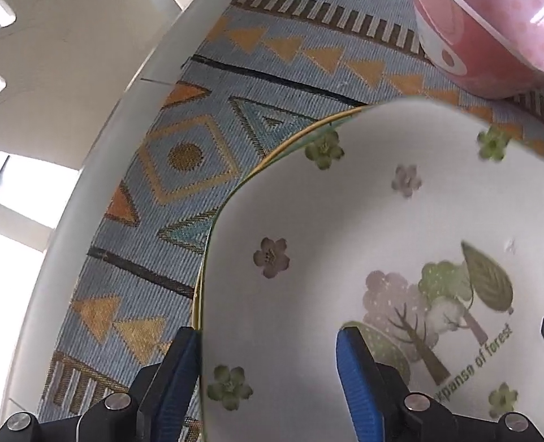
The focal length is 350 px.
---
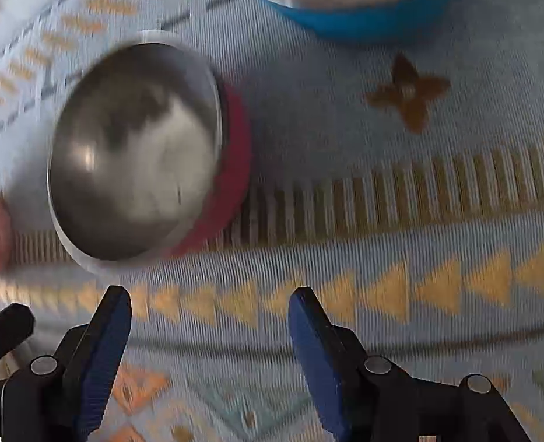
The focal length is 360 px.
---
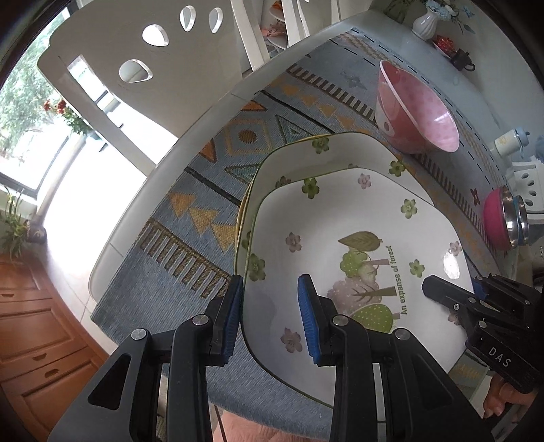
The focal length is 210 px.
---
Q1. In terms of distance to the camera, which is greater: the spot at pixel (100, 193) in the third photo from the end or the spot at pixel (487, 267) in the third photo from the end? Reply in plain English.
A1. The spot at pixel (100, 193) in the third photo from the end.

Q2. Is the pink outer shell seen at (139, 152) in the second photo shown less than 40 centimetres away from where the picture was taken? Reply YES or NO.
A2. YES

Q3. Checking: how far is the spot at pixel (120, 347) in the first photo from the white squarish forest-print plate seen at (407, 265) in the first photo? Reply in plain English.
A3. It's about 14.0 centimetres.

